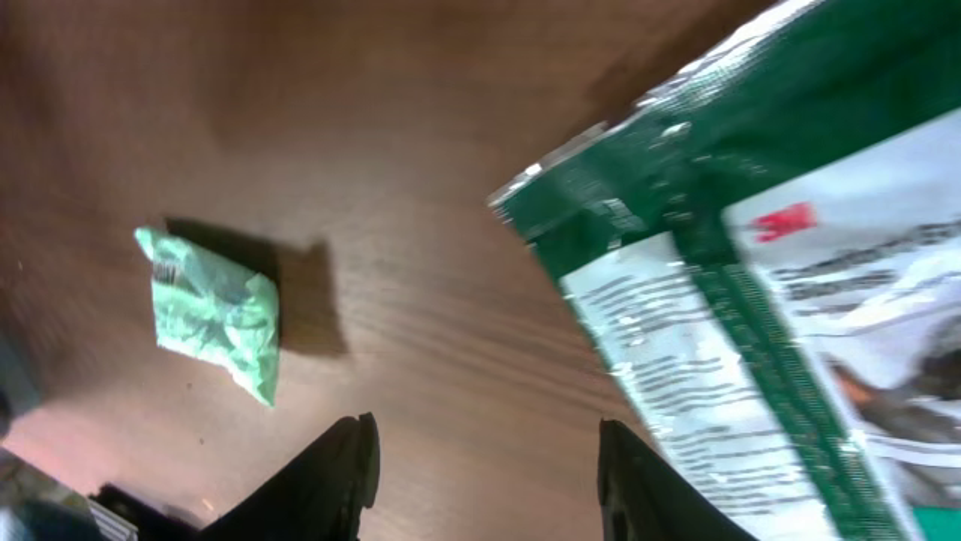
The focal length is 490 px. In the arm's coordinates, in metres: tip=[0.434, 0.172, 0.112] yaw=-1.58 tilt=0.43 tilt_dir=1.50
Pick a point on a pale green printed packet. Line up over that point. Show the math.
Pale green printed packet: at (215, 299)
Spot straight below the gripper: (597, 256)
Offset right in the picture ≈ -0.211 m
Offset up in the picture ≈ -0.058 m
Picture right, in the arm's axes = (cos(yaw), sin(yaw)) = (cos(-1.58), sin(-1.58)) = (-0.009, -1.000)
Picture up, in the arm's axes = (-sin(yaw), cos(yaw)) = (1.000, -0.009)
Move = offset right · picture right + offset up · picture up = -0.211 · (-0.009, -1.000) + (-0.058) · (1.000, -0.009) = (-0.056, 0.212) m
Goal = tip + move = (0.434, 0.172) + (-0.056, 0.212) = (0.378, 0.384) m
Distance to move = √((-0.056)² + 0.212²) = 0.219 m
Lined up before moving (within 0.02 m)? 0.219 ≥ 0.02, so no
